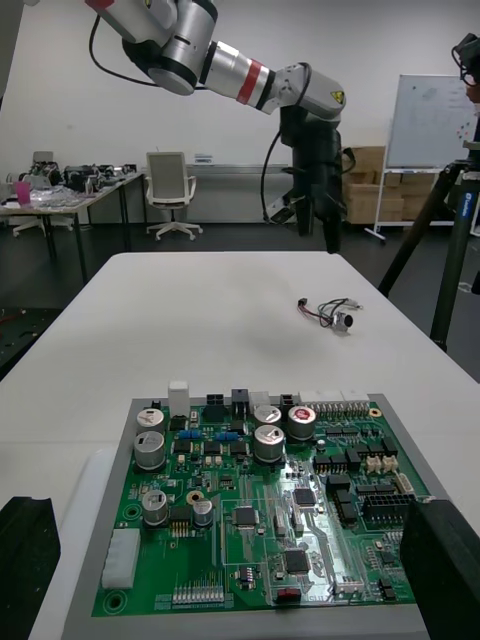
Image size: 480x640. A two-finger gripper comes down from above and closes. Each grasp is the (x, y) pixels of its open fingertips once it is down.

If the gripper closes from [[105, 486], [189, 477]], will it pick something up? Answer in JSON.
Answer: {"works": false, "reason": "slips"}

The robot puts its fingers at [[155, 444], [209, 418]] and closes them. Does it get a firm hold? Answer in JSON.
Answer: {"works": false, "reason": "finger_hits_object"}

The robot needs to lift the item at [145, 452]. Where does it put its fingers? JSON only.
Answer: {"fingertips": [[117, 464], [183, 451]]}

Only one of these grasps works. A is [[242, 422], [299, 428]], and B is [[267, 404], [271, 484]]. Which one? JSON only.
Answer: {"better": "B", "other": "blocked"}

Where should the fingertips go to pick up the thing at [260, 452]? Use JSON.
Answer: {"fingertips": [[236, 452], [299, 459]]}

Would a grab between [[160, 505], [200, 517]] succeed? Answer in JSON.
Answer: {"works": false, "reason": "too_narrow"}

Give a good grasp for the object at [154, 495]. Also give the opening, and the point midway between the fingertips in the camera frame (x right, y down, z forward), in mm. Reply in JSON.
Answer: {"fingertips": [[175, 543], [182, 488]], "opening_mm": 33, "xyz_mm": [-28, 99, 200]}

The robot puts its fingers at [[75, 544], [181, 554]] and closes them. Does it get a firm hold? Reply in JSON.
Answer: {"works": true}

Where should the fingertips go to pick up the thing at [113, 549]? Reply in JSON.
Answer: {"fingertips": [[86, 562], [162, 562]]}

